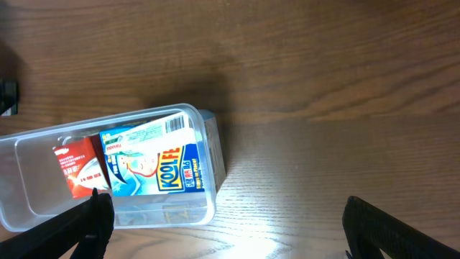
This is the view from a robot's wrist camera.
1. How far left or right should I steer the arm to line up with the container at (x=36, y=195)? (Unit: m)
left: 0.299
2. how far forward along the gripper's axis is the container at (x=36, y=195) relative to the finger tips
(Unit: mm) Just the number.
209
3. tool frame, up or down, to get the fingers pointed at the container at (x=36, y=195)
down
